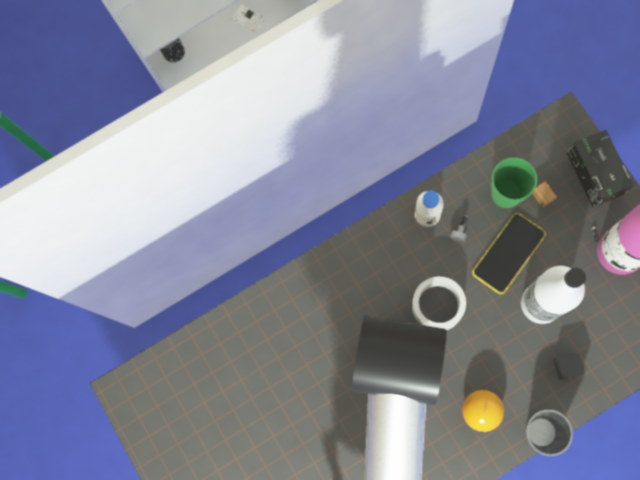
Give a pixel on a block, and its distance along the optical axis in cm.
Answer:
(544, 194), 165.5 cm

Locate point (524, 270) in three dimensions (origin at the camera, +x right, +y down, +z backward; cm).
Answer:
(38.6, 5.8, -165.2)

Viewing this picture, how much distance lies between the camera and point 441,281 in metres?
1.611

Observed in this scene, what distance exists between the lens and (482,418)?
153.9 centimetres

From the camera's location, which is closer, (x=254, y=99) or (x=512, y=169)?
(x=254, y=99)

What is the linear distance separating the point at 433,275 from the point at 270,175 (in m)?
0.448

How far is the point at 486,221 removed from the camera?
167.6 cm

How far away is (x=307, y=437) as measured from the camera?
63.68 inches

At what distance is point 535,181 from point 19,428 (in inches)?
61.85

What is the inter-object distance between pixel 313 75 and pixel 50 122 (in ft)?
4.191

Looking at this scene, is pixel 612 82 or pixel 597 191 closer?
pixel 597 191

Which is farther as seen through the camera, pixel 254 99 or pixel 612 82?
pixel 612 82

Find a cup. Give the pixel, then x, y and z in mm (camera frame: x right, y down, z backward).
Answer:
(549, 432), at (416, 349, -1585)

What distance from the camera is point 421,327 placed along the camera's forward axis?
1.146 meters

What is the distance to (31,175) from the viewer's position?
1320 mm

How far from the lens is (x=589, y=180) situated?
1623 mm

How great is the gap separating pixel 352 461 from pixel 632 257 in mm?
615

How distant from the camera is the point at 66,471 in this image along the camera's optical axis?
2.343 m

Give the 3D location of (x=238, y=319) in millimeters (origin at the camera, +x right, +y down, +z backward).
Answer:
(-156, 152, -1672)
